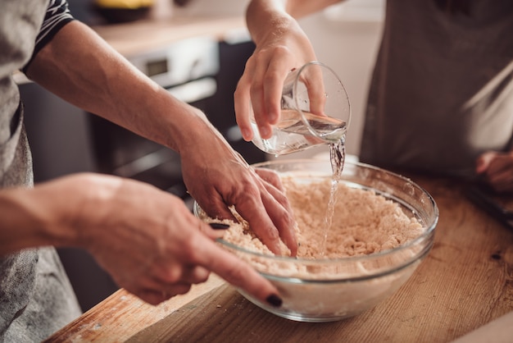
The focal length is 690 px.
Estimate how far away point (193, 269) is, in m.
0.629
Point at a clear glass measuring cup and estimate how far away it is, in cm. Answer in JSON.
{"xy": [308, 112], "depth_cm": 80.8}
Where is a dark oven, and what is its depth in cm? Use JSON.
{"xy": [189, 84], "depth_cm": 175.2}
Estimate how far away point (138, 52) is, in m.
1.513
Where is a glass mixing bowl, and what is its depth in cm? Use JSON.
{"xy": [346, 272], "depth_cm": 67.1}
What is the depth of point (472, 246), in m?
0.870
